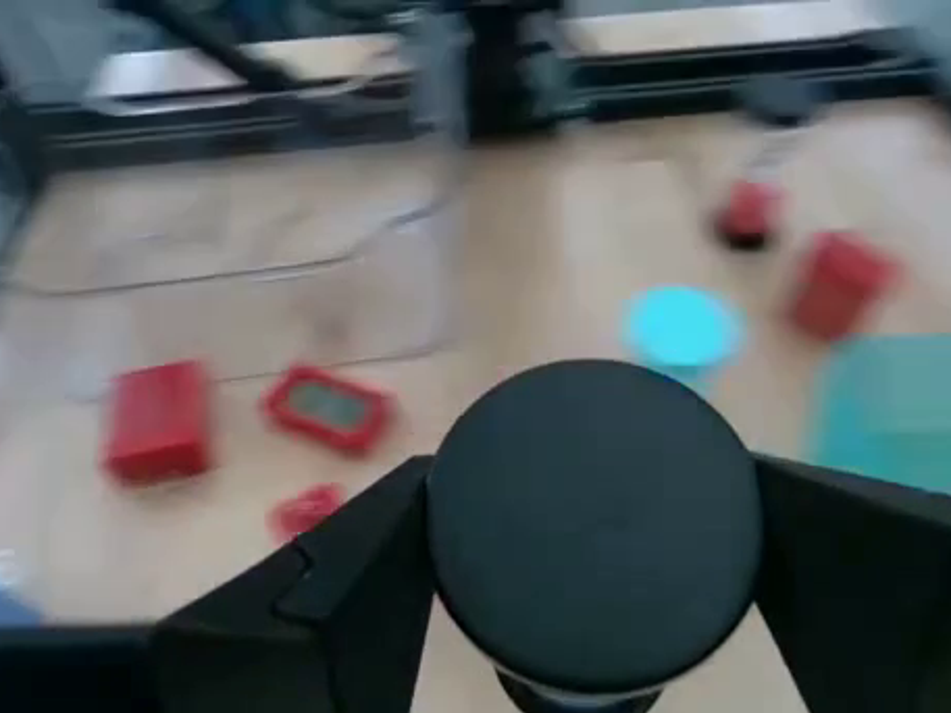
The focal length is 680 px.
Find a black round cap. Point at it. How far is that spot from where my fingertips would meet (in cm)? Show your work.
Where the fingertips would meet: pixel (593, 487), depth ≈ 10.9 cm
Black round cap: pixel (592, 489), depth ≈ 8.7 cm
Ahead = object depth − fingertip depth = 8.7 − 10.9 = -2.2 cm
Right of the fingertips ≈ -0.2 cm
Down from the fingertips ≈ -0.3 cm
Distance = √(ahead² + right² + down²) = √((-2.2)² + (-0.2)² + (-0.3)²) = 2.2 cm
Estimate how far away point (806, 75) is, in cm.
56.8
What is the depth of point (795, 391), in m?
0.376
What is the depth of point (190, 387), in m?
0.347
